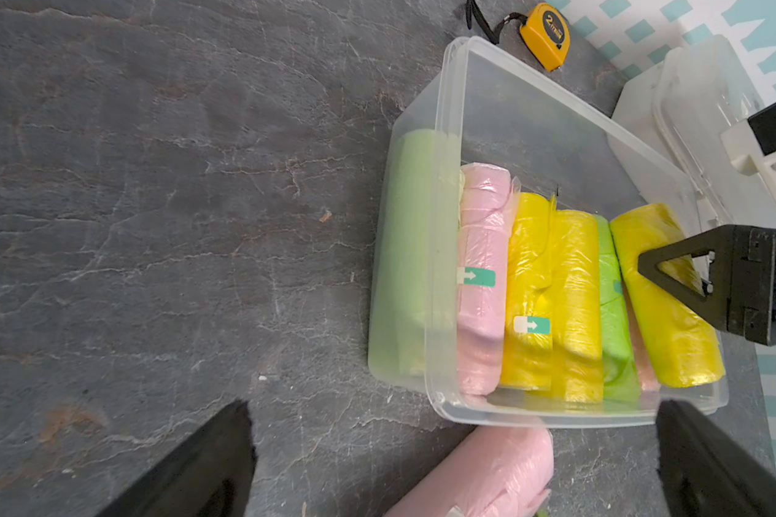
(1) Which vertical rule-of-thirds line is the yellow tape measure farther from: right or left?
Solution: Left.
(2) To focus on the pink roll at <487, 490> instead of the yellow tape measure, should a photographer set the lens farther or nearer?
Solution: Nearer.
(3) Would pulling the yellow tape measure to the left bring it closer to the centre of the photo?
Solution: Yes.
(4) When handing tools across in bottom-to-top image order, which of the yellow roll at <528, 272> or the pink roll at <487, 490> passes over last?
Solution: The yellow roll.
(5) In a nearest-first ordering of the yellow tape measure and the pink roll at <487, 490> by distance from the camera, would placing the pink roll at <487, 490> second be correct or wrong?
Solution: Wrong.
